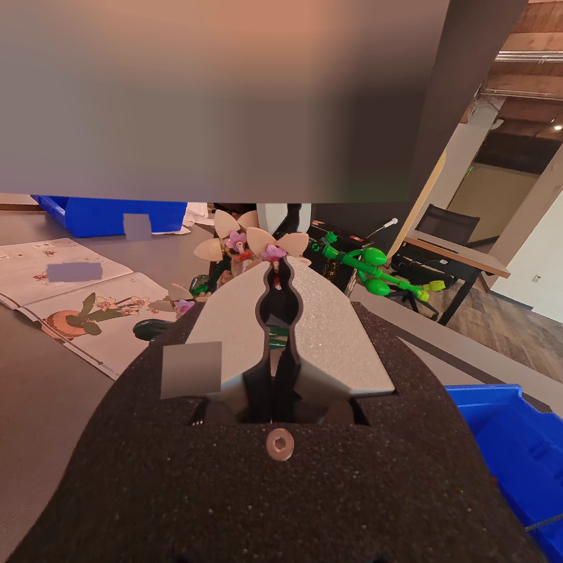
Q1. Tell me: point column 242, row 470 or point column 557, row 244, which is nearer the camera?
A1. point column 242, row 470

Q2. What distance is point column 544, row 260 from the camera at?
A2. 11.0 feet

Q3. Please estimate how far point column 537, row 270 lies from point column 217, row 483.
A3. 16.5 feet

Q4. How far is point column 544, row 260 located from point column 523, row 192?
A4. 6.3 feet

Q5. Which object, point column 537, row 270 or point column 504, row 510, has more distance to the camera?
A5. point column 537, row 270

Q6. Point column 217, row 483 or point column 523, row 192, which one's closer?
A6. point column 217, row 483

